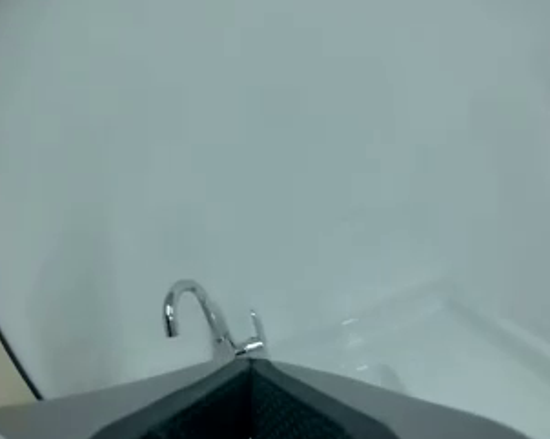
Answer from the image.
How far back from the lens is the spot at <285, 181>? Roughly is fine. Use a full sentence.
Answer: The spot at <285, 181> sits 23 inches from the camera.
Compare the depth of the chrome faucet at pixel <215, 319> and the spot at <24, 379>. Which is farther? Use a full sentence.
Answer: As for the chrome faucet at pixel <215, 319> and the spot at <24, 379>, the farther away is the spot at <24, 379>.
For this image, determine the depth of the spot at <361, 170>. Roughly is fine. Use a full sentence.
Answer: From where the picture was taken, the spot at <361, 170> is about 23 inches away.
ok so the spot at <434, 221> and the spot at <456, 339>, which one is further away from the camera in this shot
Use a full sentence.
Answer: Out of the spot at <434, 221> and the spot at <456, 339>, the one further from the camera is the spot at <434, 221>.
